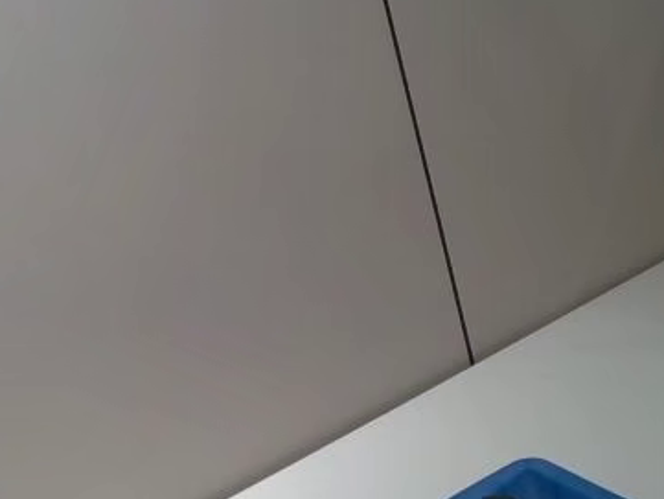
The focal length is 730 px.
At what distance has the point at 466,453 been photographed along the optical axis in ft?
1.712

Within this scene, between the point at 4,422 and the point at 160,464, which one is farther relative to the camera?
the point at 160,464

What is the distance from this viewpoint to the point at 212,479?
53.2cm

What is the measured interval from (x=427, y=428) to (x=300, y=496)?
11.6cm

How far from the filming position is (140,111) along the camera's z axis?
48.1 cm

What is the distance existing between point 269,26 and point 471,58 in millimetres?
185

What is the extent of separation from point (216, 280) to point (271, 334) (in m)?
0.062

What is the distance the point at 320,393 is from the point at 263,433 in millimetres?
56

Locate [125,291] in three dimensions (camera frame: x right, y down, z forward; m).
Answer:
(-0.140, 0.029, 0.485)

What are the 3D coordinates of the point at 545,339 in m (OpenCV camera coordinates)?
(0.192, 0.082, 0.660)

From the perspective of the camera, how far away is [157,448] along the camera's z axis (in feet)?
1.663

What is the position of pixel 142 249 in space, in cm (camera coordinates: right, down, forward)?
(-12.9, 0.0, 48.9)

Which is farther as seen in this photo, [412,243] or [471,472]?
[412,243]

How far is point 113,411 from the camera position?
48.8 cm

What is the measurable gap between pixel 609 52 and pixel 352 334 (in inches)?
14.14

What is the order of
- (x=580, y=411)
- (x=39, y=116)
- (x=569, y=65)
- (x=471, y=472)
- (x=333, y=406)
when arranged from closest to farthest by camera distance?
1. (x=39, y=116)
2. (x=471, y=472)
3. (x=580, y=411)
4. (x=333, y=406)
5. (x=569, y=65)

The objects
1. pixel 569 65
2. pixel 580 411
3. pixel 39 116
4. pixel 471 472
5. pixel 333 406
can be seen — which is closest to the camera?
pixel 39 116

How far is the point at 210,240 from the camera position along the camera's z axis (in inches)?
20.23

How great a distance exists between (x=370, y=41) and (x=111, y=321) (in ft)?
0.940

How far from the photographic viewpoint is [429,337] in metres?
0.625

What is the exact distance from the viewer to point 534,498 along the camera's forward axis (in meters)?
0.372

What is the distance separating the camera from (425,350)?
624 millimetres
